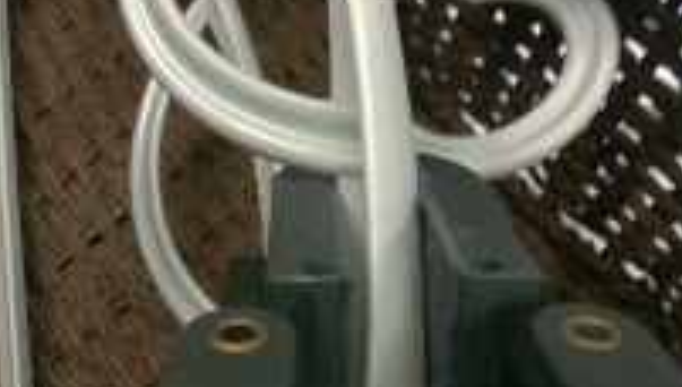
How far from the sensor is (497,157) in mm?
147

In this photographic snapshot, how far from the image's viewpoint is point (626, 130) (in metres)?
0.203

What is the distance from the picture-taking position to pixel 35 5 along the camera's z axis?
0.905ft

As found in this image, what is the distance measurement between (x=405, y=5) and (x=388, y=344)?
0.556 ft

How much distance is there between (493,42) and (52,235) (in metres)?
0.155

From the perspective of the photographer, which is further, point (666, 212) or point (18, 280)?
point (18, 280)

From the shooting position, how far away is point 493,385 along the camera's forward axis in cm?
7.9

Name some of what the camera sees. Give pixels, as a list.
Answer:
- white plastic hanger (371, 181)

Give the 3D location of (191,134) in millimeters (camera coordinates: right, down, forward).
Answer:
(-53, -21, 260)

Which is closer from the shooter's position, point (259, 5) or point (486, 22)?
point (486, 22)

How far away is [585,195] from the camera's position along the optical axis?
23.3 cm

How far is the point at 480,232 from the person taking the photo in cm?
8.6

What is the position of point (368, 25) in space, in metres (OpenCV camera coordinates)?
(0.004, -0.026, 0.111)

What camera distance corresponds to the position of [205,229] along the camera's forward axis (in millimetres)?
248

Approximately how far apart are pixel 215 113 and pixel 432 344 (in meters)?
0.053

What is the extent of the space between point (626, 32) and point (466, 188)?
0.341 feet

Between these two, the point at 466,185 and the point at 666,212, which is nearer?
the point at 466,185

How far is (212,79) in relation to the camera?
0.386 ft
